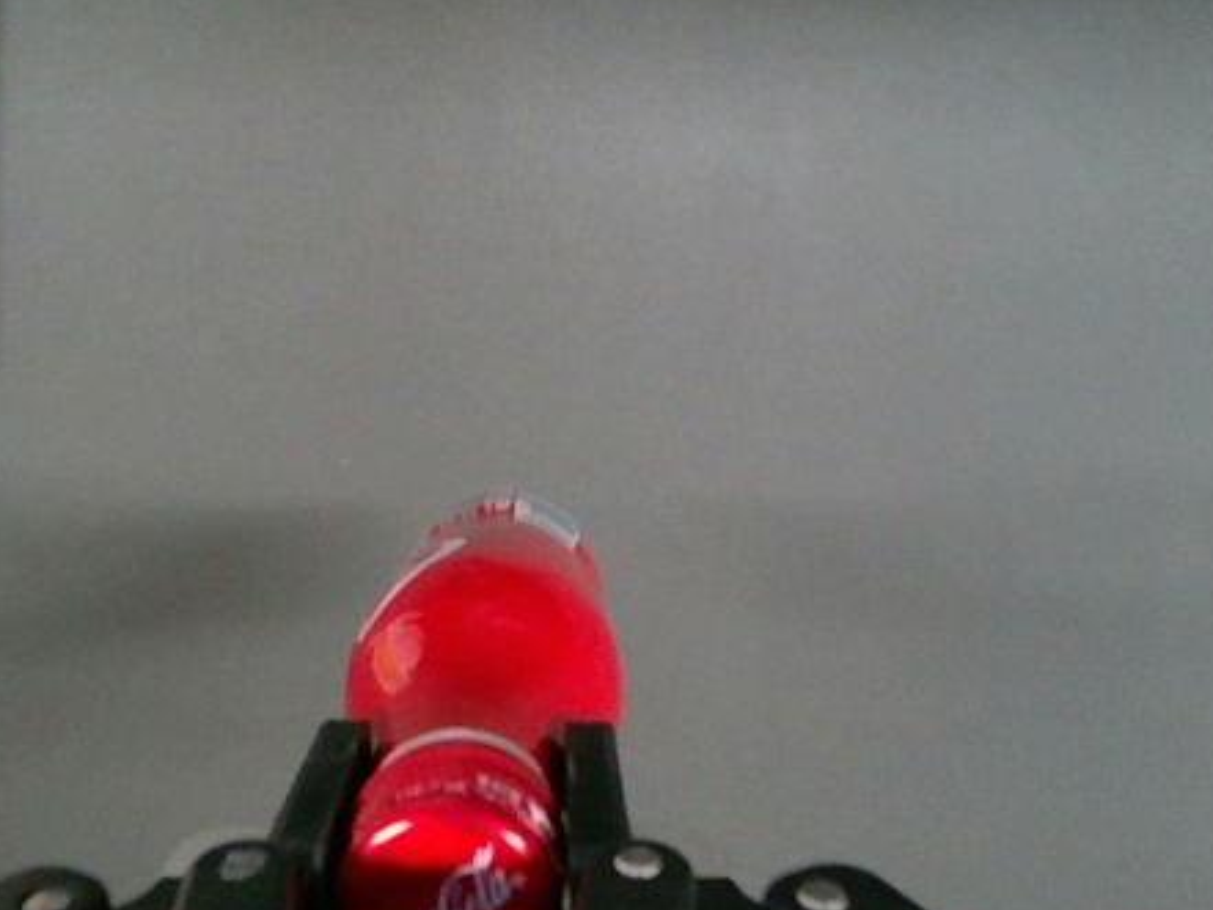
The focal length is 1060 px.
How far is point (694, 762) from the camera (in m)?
0.559
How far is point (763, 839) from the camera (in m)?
0.572
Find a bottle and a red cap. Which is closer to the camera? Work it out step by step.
Bottle: at (485, 650), depth ≈ 16.8 cm
Red cap: at (446, 889), depth ≈ 11.8 cm
Comparison: 11.8 < 16.8
Closer: red cap
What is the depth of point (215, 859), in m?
0.109
